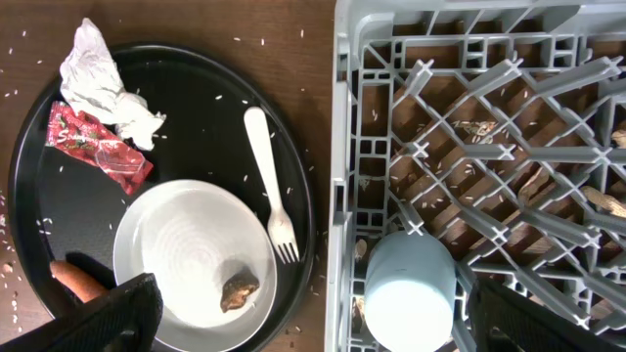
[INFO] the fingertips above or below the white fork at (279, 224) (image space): below
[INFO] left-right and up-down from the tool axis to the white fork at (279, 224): left: 1.3 inches, down: 4.0 inches
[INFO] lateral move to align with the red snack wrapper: left: 10.1 inches
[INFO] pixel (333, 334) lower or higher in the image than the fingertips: lower
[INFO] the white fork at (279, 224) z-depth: 12.3 inches
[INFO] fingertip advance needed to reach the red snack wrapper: 10.3 inches
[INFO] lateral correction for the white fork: left
